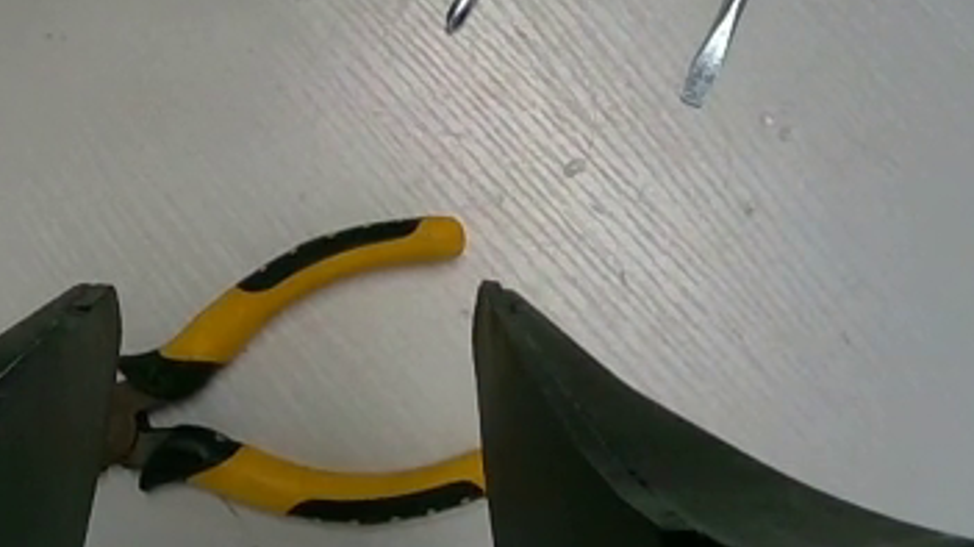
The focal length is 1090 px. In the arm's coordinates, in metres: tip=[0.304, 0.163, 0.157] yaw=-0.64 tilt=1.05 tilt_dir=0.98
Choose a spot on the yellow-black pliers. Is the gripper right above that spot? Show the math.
Yellow-black pliers: pixel (167, 373)
Where the gripper would land: (357, 344)
Error right in the image ≈ -0.048 m
Error up in the image ≈ -0.008 m
Image right, in the arm's axes = (cos(yaw), sin(yaw)) = (cos(-0.64), sin(-0.64)) = (0.802, -0.597)
Image up, in the arm's axes = (-sin(yaw), cos(yaw)) = (0.597, 0.802)
Move = error right * image right + error up * image up = -0.048 * (0.802, -0.597) + (-0.008) * (0.597, 0.802) = (-0.043, 0.022) m
Goal = tip + move = (0.304, 0.163) + (-0.043, 0.022) = (0.261, 0.185) m
Distance to move = sqrt((-0.043)^2 + 0.022^2) = 0.048 m
Lined up (within 0.02 m)? 0.048 >= 0.02, so no
